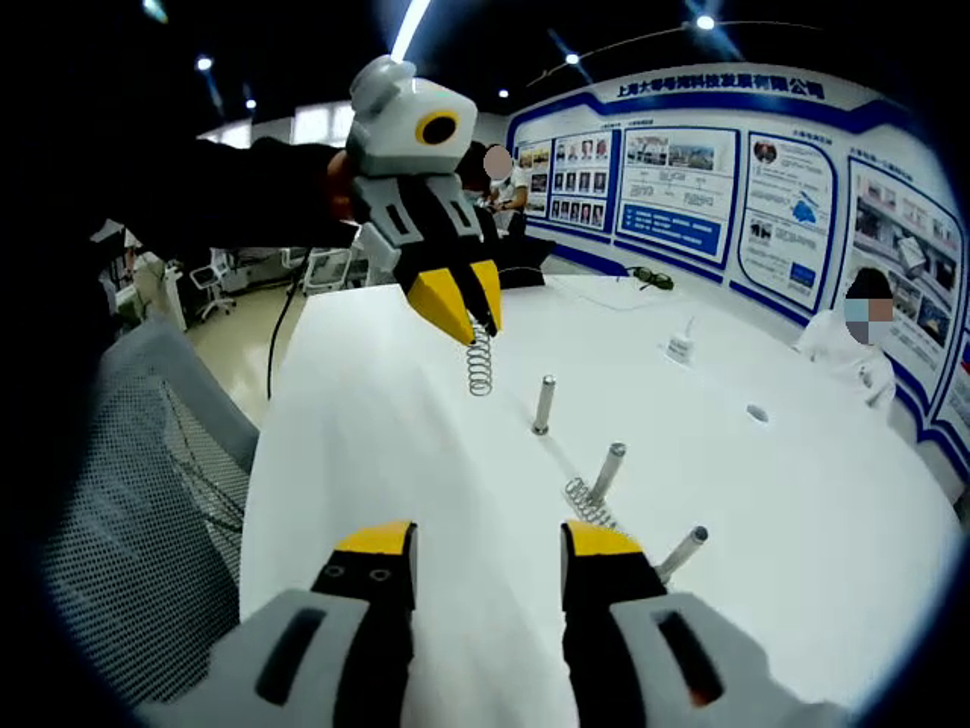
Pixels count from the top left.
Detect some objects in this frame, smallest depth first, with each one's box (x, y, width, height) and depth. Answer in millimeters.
1. silver metal rod: [656, 526, 53, 58]; 137 mm
2. silver metal rod: [590, 443, 36, 62]; 200 mm
3. silver metal rod: [532, 375, 24, 60]; 296 mm

